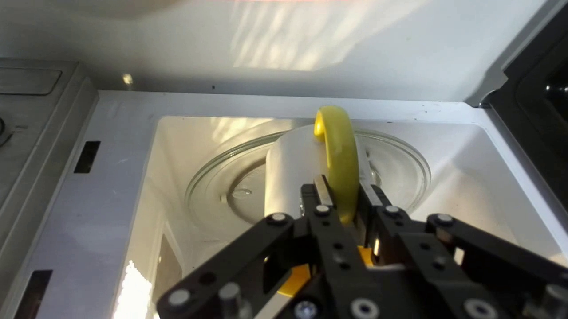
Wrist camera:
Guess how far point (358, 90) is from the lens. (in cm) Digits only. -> 28.7
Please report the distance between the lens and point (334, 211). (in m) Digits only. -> 0.125
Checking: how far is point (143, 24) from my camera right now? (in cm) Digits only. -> 22.2
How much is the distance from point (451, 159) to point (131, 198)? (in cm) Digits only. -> 29.0
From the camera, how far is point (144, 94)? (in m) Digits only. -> 0.250
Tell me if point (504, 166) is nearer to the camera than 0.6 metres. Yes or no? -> Yes.
